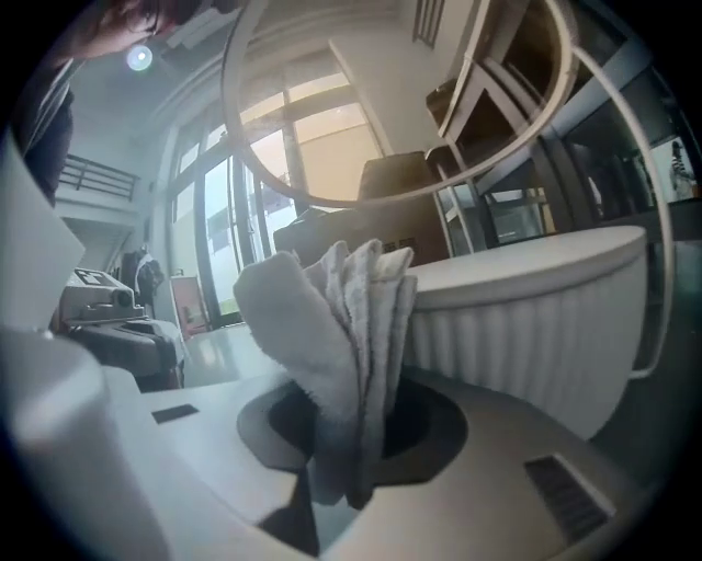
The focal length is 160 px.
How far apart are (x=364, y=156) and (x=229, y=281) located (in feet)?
7.192

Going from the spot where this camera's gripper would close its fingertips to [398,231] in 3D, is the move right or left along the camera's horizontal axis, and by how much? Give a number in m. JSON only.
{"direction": "right", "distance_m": 0.177}

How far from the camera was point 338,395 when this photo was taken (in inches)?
2.48

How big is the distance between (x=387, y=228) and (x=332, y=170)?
1522mm

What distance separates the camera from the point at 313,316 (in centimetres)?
6.7

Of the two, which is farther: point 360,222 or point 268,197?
point 268,197

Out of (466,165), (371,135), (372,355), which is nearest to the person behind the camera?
(372,355)

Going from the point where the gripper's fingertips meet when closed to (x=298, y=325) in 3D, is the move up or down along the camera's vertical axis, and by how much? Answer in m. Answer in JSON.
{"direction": "up", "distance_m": 0.034}

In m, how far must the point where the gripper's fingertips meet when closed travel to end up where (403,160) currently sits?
0.805

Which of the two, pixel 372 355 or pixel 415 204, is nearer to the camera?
pixel 372 355

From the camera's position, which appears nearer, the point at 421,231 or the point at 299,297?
the point at 299,297

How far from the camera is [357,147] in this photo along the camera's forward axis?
5.345 ft

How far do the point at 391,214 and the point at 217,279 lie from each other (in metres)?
2.267

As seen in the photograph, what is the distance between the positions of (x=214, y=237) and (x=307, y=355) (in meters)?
2.616

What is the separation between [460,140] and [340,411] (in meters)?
0.905

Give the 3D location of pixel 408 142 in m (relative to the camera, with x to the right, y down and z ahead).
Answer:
(0.506, -1.303, 1.253)

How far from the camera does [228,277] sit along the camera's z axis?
1.780 metres

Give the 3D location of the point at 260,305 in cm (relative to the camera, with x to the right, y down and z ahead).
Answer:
(-4.1, 1.0, 6.6)

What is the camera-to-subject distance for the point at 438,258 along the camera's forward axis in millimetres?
601

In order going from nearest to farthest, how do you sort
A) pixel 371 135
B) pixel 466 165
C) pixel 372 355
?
pixel 372 355 → pixel 466 165 → pixel 371 135

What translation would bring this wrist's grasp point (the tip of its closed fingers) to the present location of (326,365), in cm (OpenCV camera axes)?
(-0.5, -1.8, -4.2)

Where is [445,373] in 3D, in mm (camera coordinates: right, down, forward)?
(54, 54, 83)

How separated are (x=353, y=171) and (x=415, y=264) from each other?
1.558 m

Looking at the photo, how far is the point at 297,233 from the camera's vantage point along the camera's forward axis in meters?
0.646

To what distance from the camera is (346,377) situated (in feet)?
0.208

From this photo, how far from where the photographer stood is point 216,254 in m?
1.798

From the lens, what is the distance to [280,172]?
5.605 feet
